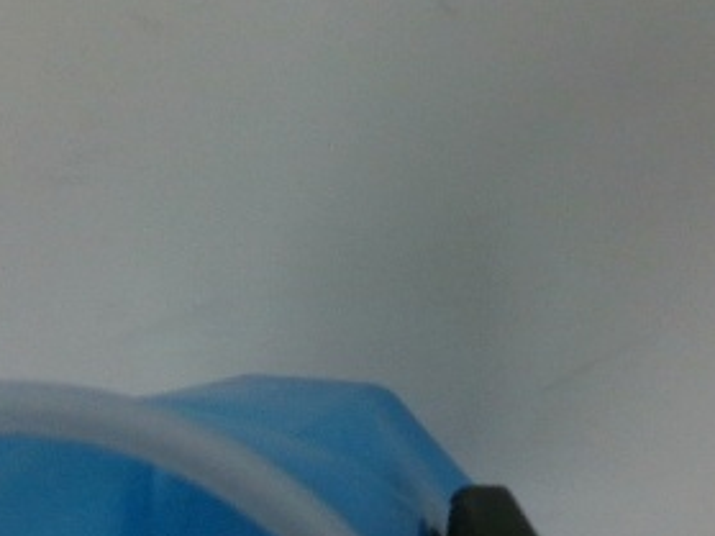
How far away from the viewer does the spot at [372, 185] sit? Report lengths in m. 0.179 metres
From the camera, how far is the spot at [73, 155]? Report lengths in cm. 18.8 centimetres
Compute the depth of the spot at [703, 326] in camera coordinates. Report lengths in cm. 17.1 centimetres
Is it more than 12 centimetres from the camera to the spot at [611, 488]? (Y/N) Y
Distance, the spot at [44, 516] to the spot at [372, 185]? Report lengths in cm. 6.8 centimetres
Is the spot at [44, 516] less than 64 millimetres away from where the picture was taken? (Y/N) N
